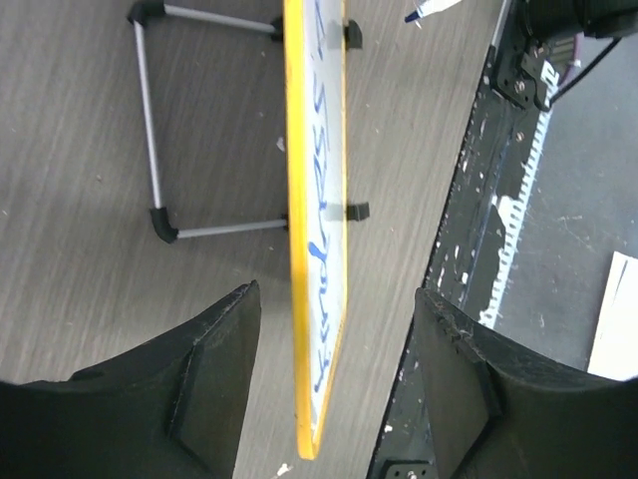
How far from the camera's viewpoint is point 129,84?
287mm

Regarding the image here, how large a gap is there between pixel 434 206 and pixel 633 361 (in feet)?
1.61

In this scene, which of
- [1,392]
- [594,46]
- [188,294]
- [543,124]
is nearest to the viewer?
[1,392]

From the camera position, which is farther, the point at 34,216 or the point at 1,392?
the point at 34,216

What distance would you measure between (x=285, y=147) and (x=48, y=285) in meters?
0.19

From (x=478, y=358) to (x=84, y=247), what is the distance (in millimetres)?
274

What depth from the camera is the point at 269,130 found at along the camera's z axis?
338 millimetres

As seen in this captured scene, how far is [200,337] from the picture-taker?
0.10 meters

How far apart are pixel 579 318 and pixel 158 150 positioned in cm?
59.2

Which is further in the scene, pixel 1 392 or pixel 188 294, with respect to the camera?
pixel 188 294

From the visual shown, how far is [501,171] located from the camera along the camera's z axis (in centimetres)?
47.6

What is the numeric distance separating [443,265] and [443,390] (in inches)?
14.15

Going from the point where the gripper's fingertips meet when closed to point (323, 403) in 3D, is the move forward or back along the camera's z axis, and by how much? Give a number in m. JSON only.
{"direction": "forward", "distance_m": 0.045}

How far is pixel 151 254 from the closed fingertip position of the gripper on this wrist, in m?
0.20

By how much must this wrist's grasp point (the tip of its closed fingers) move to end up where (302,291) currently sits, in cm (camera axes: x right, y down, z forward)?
(-1.1, 0.0, 0.3)

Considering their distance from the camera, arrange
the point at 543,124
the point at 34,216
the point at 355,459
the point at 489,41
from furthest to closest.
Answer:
the point at 543,124 > the point at 489,41 > the point at 355,459 > the point at 34,216

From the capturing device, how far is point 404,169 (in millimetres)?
409

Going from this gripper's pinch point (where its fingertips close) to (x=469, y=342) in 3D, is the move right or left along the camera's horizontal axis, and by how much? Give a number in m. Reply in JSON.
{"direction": "right", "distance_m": 0.026}

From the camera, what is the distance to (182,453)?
7.8 cm

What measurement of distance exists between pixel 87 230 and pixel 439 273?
0.32 meters

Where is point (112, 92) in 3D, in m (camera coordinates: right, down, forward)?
(-0.132, -0.094, 0.282)

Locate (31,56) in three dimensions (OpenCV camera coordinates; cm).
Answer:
(-16.8, -10.7, 26.0)

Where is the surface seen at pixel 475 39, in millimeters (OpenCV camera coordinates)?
(162, -207, 437)

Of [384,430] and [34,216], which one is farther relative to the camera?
[384,430]

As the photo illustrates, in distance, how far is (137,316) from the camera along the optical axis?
1.000 ft

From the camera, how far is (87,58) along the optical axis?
0.898 ft

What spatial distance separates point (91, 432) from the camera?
0.172ft
